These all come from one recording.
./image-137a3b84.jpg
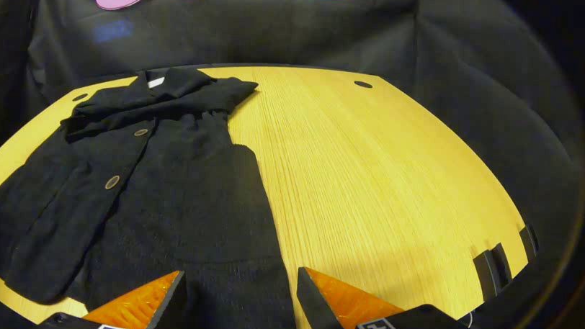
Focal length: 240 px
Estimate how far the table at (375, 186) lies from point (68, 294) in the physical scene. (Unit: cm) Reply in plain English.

About 34.4 centimetres, straight-line.

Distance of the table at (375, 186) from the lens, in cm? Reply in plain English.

The depth is 27.3 centimetres.

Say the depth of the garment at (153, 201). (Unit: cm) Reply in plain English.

About 20.4 centimetres.

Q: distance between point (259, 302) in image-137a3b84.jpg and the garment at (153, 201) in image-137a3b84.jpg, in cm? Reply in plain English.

Roughly 15.1 centimetres in a straight line.

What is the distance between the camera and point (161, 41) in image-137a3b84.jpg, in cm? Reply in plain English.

Depth: 71.2 centimetres.

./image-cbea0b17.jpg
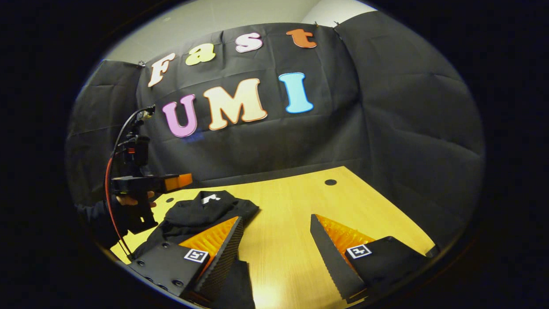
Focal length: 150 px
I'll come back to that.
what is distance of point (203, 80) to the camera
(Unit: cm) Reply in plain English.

Estimated at 77.8 centimetres.

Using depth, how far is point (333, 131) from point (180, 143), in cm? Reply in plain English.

Somewhere around 103.3 centimetres.

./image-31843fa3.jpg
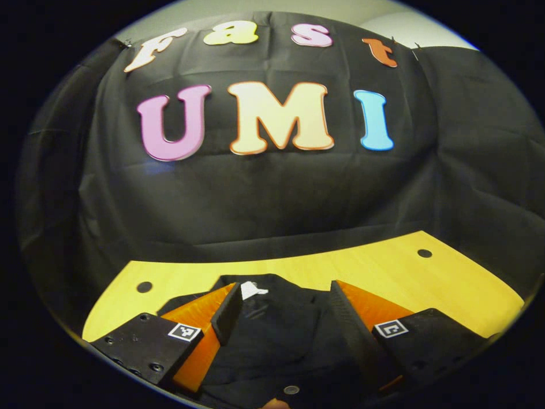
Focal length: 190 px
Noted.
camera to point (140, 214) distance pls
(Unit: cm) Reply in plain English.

Approximately 59.7 centimetres.

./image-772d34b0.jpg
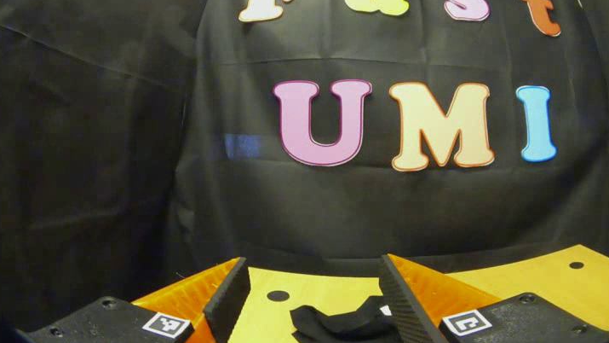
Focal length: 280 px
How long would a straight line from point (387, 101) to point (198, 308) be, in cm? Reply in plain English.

Roughly 79.5 centimetres.

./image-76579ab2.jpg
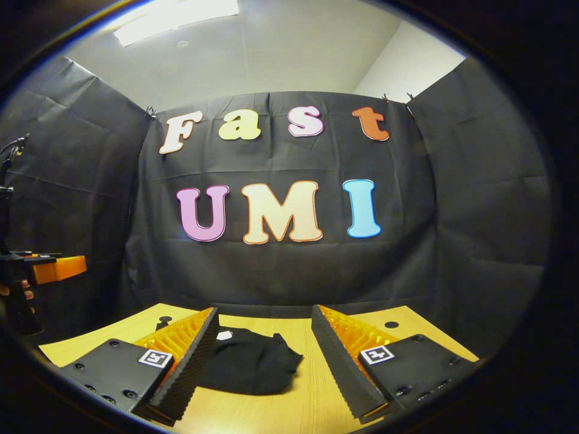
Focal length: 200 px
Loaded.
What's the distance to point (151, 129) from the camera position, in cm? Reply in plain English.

Estimated at 96.0 centimetres.

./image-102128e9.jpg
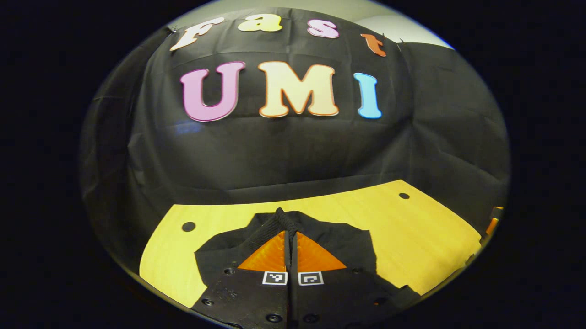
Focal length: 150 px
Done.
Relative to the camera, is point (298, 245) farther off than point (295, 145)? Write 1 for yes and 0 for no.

0

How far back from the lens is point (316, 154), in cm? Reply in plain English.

Around 65.1 centimetres.

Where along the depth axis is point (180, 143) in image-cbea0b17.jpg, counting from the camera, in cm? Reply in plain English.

It's 86.1 centimetres away.

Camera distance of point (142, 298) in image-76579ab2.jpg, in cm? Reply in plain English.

The camera is 78.4 centimetres from point (142, 298) in image-76579ab2.jpg.

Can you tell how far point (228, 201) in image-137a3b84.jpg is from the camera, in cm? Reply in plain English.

Depth: 22.0 centimetres.

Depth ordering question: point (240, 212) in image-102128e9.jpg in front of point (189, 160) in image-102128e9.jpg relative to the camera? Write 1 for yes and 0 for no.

1

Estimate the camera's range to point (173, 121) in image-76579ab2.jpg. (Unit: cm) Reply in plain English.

It's roughly 100.2 centimetres from the lens.

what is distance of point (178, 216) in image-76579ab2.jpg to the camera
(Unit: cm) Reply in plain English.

Estimated at 93.4 centimetres.

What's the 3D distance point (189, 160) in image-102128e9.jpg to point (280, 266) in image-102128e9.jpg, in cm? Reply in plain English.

Close to 67.4 centimetres.

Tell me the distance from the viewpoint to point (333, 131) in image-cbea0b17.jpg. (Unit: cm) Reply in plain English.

About 87.3 centimetres from the camera.

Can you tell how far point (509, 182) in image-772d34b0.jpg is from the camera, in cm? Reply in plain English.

Looks like 68.8 centimetres.

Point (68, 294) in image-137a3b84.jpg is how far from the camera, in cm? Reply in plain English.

About 9.9 centimetres from the camera.

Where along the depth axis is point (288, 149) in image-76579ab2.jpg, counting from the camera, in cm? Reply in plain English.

Estimated at 97.6 centimetres.

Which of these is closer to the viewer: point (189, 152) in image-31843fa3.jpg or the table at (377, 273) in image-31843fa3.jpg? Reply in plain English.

Going with the table at (377, 273) in image-31843fa3.jpg.

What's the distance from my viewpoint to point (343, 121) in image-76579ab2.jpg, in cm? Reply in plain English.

Roughly 98.3 centimetres.

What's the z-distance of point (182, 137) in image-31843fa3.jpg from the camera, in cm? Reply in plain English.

53.8 centimetres from the camera.

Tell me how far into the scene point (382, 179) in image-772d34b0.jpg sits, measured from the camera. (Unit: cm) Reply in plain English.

Somewhere near 79.0 centimetres.

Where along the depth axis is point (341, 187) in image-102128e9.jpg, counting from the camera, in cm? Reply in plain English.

The depth is 73.5 centimetres.

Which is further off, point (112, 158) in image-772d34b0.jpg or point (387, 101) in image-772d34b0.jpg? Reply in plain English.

Point (387, 101) in image-772d34b0.jpg, I'd say.

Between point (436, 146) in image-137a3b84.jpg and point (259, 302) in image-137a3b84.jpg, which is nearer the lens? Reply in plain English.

Should be point (259, 302) in image-137a3b84.jpg.

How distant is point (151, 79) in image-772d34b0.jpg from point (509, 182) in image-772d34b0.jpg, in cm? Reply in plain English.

The distance is about 117.8 centimetres.

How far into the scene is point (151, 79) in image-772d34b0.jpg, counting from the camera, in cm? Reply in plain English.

Roughly 67.7 centimetres from the viewpoint.

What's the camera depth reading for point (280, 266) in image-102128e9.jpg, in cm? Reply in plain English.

Roughly 7.8 centimetres from the viewpoint.

